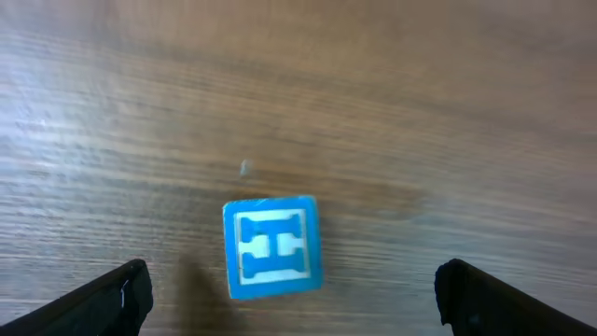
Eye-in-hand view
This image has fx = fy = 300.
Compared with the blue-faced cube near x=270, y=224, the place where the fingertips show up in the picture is lower.
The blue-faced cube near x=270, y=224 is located 1.8 cm from the end effector's fingertips.
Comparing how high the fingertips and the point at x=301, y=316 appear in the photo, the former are higher.
